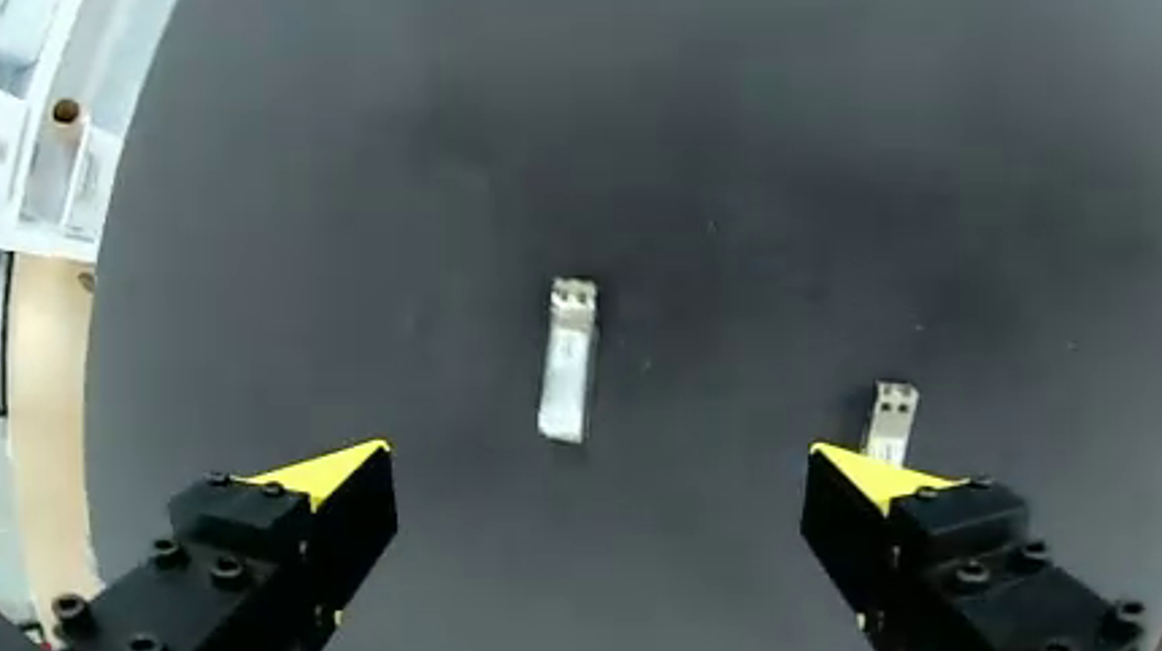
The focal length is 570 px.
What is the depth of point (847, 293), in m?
0.179
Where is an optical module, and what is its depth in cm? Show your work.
Pixel: (568, 363)
Opposite edges: (560, 440), (576, 279)
Apparent size = √((576 − 560)² + (440 − 279)²) = 162 px
Actual size ≈ 5.7 cm
Depth = focal length × actual size / apparent size = 570 × 5.7 / 162 = 20.1 cm
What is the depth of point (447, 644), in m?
0.193
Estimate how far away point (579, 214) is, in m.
0.208
